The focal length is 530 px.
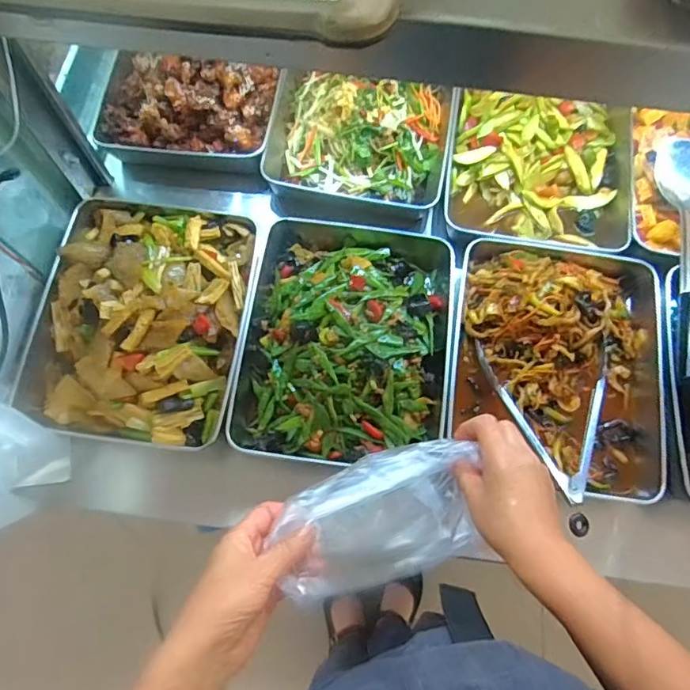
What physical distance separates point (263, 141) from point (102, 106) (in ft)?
0.75

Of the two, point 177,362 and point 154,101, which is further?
point 154,101

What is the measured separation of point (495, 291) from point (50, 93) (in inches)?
22.32

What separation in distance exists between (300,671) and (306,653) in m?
0.04

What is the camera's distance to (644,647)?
37.2 cm

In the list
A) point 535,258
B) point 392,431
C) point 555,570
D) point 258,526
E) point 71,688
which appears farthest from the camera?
point 71,688

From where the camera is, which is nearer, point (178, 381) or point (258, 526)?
point (258, 526)

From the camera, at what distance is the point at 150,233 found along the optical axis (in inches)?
26.37

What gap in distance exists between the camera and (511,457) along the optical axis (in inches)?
18.26

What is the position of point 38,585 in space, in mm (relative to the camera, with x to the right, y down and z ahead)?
(-744, 583, 1298)

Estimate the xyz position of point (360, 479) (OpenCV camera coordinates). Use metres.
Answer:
(0.014, 0.118, 0.470)

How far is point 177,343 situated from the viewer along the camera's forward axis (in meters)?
0.62

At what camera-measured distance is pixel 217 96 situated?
2.353 ft

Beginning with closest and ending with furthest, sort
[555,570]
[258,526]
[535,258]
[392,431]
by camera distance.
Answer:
[555,570], [258,526], [392,431], [535,258]

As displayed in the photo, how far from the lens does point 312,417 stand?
60.7 cm

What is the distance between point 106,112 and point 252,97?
0.20m

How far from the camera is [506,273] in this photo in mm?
663

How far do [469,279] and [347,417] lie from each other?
0.799 feet

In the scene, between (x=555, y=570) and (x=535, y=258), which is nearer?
(x=555, y=570)

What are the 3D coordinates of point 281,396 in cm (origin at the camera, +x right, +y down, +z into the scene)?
(-7.4, 6.0, 62.4)

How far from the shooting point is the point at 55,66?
2.477 ft

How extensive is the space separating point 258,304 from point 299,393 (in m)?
0.13

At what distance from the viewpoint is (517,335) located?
0.65 meters
